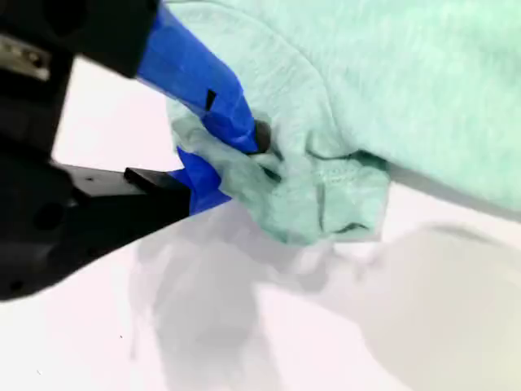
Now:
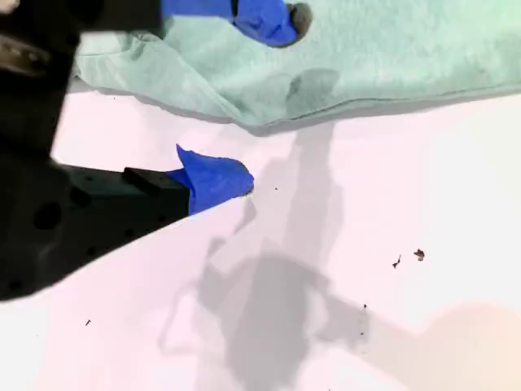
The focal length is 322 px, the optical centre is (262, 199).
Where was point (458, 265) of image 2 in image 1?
out of view
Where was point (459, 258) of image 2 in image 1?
out of view
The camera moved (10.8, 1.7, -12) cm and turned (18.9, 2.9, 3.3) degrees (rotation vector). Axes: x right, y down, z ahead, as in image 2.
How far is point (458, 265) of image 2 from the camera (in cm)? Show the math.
Same point in image 1: out of view, so can't triangulate
Depth ≈ 7.1 cm
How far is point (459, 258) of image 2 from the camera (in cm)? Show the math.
Same point in image 1: out of view, so can't triangulate
Depth ≈ 7.1 cm
